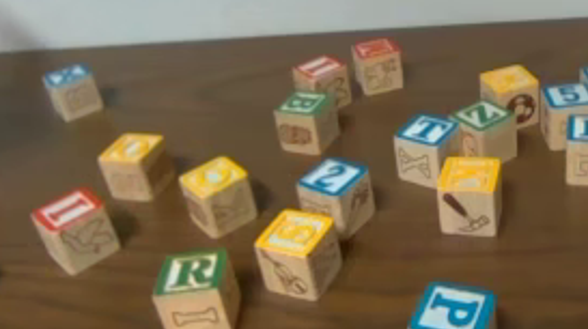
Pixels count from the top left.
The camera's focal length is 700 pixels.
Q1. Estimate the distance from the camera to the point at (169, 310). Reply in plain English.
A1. The camera is separated from the point at (169, 310) by 33.5 cm.

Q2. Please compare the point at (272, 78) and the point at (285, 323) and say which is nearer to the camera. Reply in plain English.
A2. Depth-wise, of the point at (272, 78) and the point at (285, 323), the nearer is the point at (285, 323).

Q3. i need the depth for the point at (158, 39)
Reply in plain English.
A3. The point at (158, 39) has a depth from the camera of 67.8 cm.

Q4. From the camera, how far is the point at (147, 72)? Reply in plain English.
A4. From where the picture was taken, the point at (147, 72) is about 62.5 cm away.

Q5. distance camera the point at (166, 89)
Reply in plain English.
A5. Looking through the camera, the point at (166, 89) is about 58.8 cm away.

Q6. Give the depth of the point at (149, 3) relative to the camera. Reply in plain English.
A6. The point at (149, 3) sits 65.9 cm from the camera.

